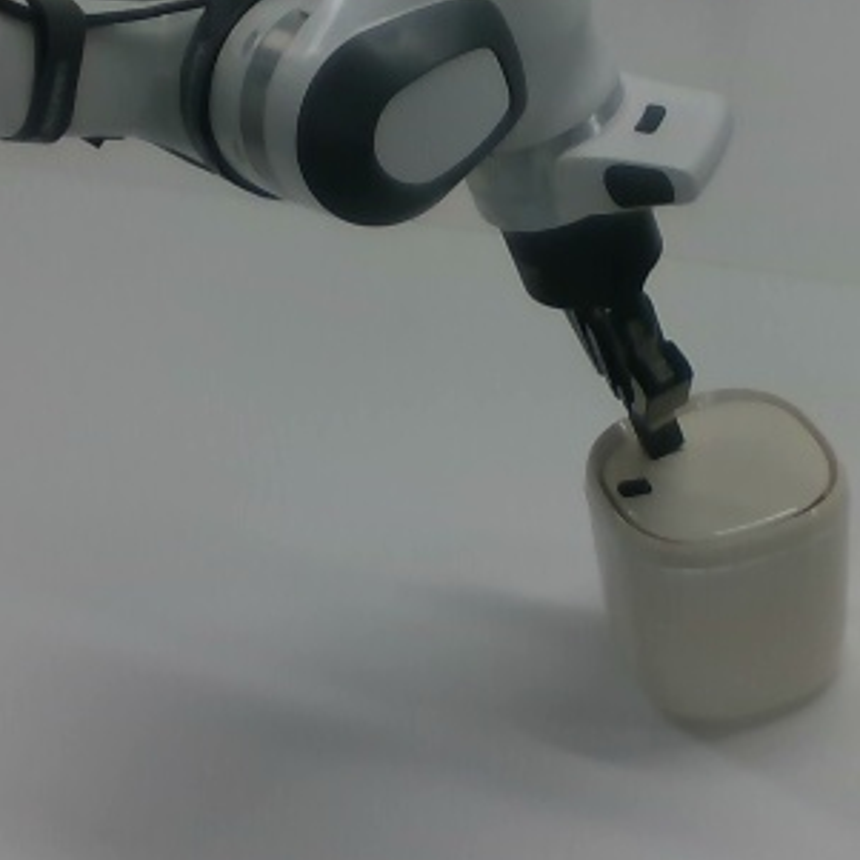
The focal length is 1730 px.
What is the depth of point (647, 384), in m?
0.854
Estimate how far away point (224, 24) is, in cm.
76.9
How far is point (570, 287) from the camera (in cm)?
84.8
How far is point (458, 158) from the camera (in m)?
0.740
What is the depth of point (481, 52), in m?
0.733
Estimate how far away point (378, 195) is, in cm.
73.2
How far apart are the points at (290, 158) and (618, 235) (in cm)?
18.7
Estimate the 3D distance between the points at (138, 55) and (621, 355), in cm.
28.2
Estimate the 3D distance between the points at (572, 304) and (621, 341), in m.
0.032
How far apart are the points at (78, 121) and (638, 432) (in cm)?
34.9
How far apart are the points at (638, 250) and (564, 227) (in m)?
0.040
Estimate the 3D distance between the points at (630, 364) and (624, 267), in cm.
6.4
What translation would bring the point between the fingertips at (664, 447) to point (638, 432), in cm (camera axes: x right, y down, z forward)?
-1.6, -0.9, -1.6
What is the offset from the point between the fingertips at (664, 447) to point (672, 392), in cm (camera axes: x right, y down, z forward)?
-0.4, -3.3, -7.9
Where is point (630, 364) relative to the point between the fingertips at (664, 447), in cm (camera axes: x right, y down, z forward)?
-2.5, -4.7, -6.8
